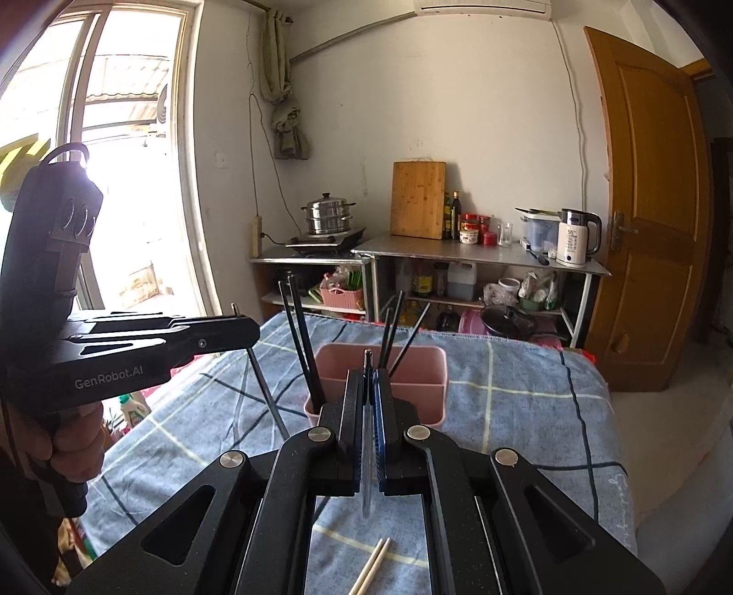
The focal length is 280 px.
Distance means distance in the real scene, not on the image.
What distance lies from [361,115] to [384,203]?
587mm

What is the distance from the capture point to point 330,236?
1369 millimetres

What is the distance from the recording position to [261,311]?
1.66m

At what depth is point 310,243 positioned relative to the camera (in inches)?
54.69

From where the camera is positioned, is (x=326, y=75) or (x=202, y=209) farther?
(x=326, y=75)

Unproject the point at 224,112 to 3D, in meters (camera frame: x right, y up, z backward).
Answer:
(-0.748, 1.043, -1.099)

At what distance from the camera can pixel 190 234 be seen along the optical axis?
1.21 m

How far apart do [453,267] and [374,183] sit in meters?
0.68

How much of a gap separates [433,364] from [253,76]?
1815 mm

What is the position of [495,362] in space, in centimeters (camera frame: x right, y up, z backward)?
(24.7, -10.4, -48.6)

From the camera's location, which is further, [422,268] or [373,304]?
[422,268]

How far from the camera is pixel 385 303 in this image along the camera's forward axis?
1507 millimetres

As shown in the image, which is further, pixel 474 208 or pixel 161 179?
pixel 161 179

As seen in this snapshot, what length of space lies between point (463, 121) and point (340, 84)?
80.2 centimetres

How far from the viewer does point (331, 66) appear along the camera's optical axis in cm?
130.7

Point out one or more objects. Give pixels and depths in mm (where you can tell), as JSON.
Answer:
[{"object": "plaid cloth", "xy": [503, 413], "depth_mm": 372}, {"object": "thin metal chopstick", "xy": [367, 458]}]

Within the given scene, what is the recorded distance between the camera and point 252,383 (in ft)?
1.58

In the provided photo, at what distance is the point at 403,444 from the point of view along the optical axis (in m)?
0.08
